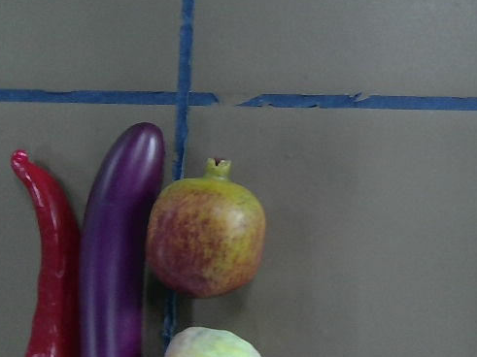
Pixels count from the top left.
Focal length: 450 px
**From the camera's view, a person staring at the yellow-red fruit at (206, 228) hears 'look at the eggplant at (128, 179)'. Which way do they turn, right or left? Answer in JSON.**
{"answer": "left"}

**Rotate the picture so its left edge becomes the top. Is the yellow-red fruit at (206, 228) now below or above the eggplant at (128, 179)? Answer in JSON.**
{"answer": "below"}

